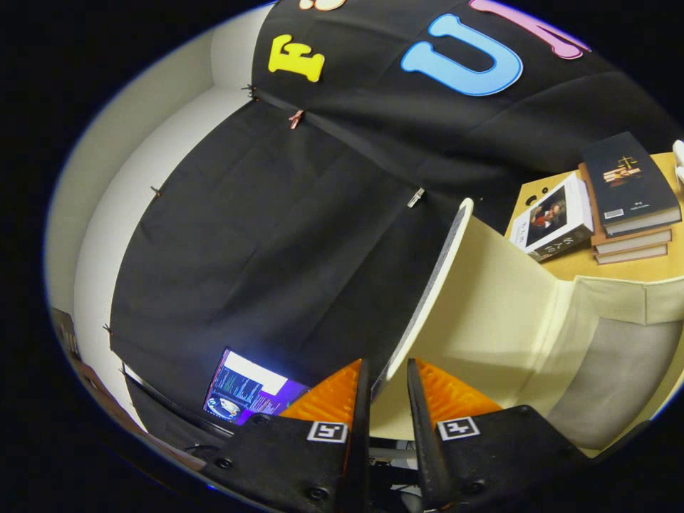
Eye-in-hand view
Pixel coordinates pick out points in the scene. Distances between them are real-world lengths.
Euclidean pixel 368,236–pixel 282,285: 38.5 cm
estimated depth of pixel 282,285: 83.9 cm
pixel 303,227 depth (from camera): 87.4 cm
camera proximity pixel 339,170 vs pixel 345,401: pixel 345,401
